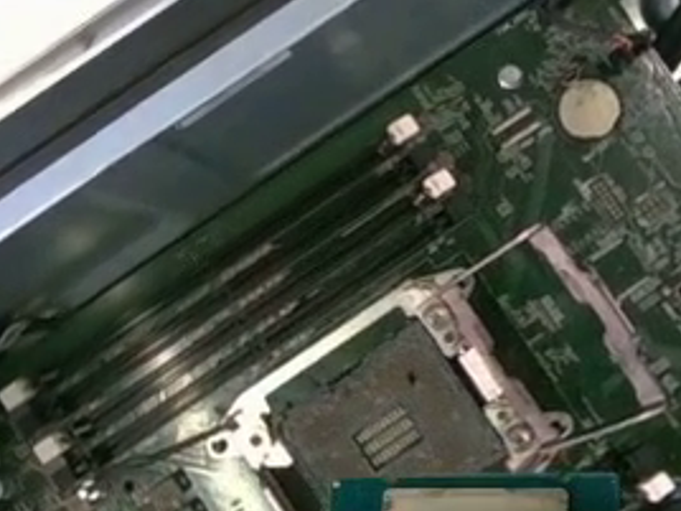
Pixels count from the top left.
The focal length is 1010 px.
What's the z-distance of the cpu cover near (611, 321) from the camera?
32.1 cm
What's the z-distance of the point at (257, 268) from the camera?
33.1 cm
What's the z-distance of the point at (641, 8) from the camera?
34.0 cm
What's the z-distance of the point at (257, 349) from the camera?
33.1 cm
